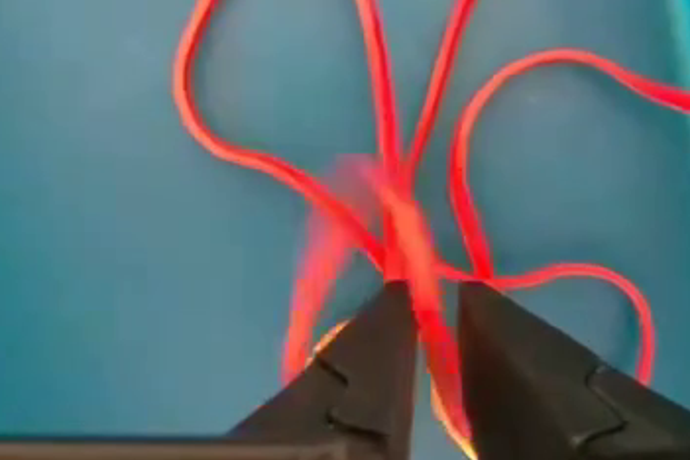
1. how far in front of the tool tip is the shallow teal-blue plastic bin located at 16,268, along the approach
16mm
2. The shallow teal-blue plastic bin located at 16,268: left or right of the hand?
left
